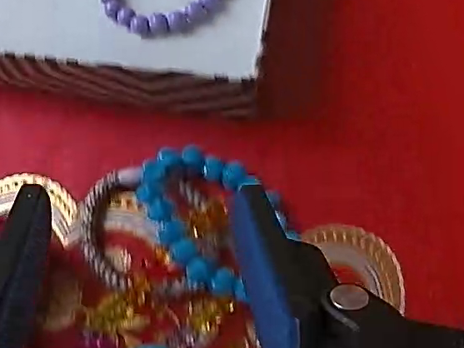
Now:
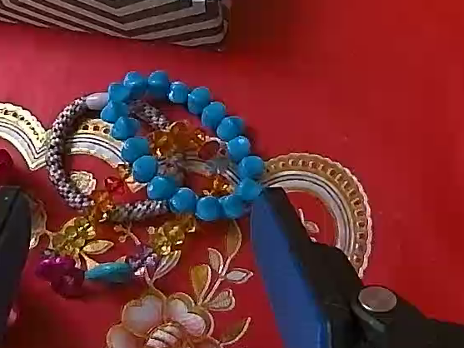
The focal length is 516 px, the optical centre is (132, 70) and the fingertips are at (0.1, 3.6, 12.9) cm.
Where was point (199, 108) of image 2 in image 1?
[234, 185]
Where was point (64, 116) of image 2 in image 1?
[96, 191]
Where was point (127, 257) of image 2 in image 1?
[166, 337]
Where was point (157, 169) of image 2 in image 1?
[194, 250]
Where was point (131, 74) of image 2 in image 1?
[164, 150]
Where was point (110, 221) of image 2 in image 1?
[147, 300]
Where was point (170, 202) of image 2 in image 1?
[208, 284]
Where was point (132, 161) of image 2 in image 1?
[170, 243]
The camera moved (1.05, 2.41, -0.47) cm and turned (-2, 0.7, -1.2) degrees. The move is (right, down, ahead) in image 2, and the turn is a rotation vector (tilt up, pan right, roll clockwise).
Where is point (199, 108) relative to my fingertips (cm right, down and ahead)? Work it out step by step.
Same point in image 1: (234, 185)
Lens distortion: small
With the camera's turn undone = (234, 185) rotated by (2, -0.7, 1.2) degrees = (225, 168)
Parallax in y = 168 - 108 = 60 px
Pixels from centre = 168 - 70 = 98 px
Depth = (focal length * move down - pixels from centre * move ahead) / parallax = (516 * 2.41 - 98 * (-0.47)) / 60 = (1243.56 - (-46.06)) / 60 = 1289.62 / 60 = 21.5 cm
Right of the camera = (x - centre x) * depth / focal length = (199 - 132) * 21.5 / 516 = 2.8 cm
Down from the camera = (y - centre y) * depth / focal length = (108 - 70) * 21.5 / 516 = 1.6 cm
Offset = (right, down, depth) - fingertips = (2.8, 1.6, 21.5) - (0.1, 3.6, 12.9) = (2.7, -2.0, 8.6) cm
Would the fingertips close on that exact spot? no
